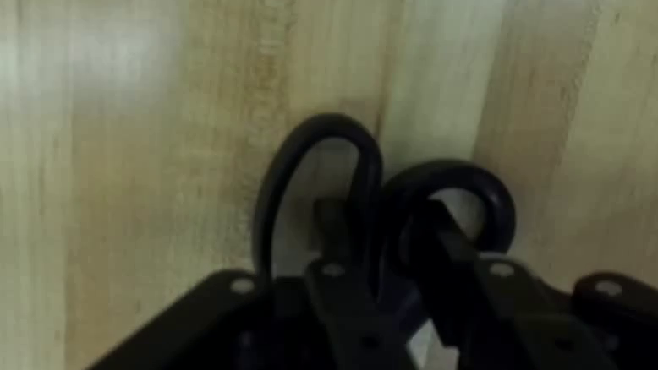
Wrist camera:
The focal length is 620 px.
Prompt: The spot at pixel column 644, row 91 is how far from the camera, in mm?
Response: I'd say 179 mm.

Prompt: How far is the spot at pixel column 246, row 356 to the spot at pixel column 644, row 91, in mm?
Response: I get 133 mm.

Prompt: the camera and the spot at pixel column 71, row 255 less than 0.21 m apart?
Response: yes

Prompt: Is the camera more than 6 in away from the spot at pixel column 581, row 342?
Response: no

